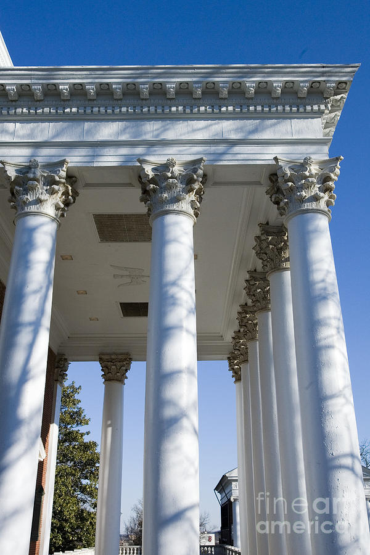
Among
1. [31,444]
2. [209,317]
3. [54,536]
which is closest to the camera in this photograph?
[31,444]

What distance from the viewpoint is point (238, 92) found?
49.6 ft

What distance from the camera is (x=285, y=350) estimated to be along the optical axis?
15500 millimetres

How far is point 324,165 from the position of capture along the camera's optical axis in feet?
46.9

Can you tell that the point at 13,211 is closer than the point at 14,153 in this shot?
No

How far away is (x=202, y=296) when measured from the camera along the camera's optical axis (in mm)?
24062

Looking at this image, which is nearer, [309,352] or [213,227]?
[309,352]

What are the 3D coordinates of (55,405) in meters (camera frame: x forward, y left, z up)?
(27.41, 6.63, -6.54)

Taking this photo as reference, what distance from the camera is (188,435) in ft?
37.2

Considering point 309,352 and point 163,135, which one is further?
point 163,135

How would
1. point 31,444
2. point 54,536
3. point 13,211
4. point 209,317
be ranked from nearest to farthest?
point 31,444
point 13,211
point 209,317
point 54,536

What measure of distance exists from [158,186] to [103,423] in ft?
55.3

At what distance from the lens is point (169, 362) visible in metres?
11.9

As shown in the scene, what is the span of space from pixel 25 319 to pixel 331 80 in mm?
10273

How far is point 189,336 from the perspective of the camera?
12.3m

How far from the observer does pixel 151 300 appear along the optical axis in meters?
12.9

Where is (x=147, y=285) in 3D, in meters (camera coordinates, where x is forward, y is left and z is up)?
(23.36, 1.62, -0.34)

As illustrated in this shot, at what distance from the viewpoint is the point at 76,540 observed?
142 ft

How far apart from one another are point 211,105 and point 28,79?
5.12 meters

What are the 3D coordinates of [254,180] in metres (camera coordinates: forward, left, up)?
(15.38, -2.01, 2.78)

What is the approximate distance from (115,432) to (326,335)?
57.3ft

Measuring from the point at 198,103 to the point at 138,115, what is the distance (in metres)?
1.72

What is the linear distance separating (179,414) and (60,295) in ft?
44.9
